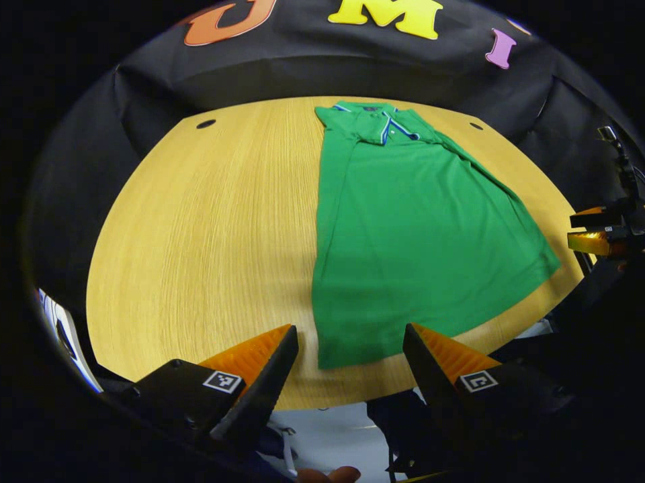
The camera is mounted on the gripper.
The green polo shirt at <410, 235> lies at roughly 0.228 meters from the camera.
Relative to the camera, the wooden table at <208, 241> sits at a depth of 0.225 meters.
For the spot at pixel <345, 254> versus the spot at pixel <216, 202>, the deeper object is the spot at pixel <216, 202>.
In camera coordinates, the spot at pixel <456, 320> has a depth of 0.172 meters.
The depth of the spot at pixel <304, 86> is 0.483 meters.
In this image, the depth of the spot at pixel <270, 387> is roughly 0.084 meters.
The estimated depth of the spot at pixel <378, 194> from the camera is 0.263 meters.
